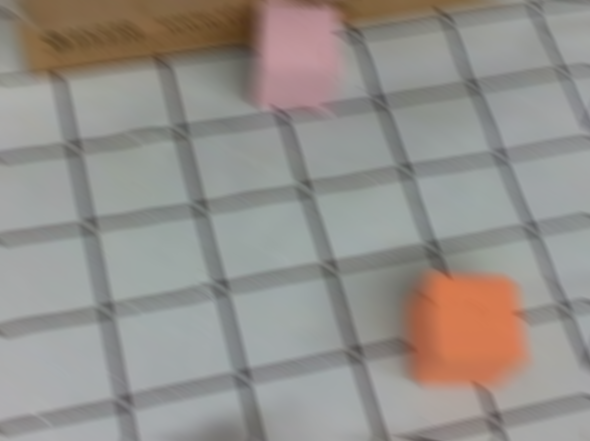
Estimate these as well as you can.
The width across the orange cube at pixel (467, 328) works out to 4.8 centimeters.
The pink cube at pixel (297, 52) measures 3.8 centimeters across.
